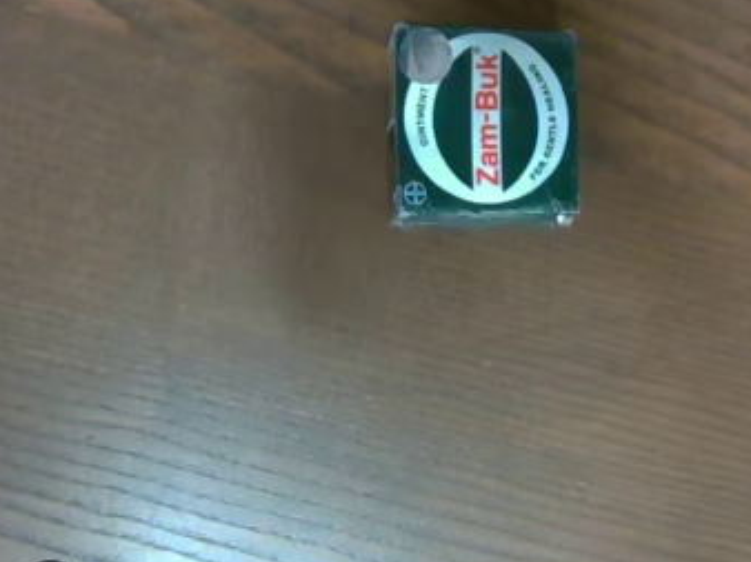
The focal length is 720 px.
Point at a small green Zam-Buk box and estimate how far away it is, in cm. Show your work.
Pixel: (487, 81)
Opposite edges: (485, 29), (485, 223)
Size in pixels = 223 - 29 = 194 px
Actual size ≈ 6.3 cm
Distance = focal length · actual size / size in pixels = 720 · 6.3 / 194 = 23.4 cm
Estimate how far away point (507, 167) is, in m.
0.240
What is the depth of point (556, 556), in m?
0.272
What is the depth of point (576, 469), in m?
0.272
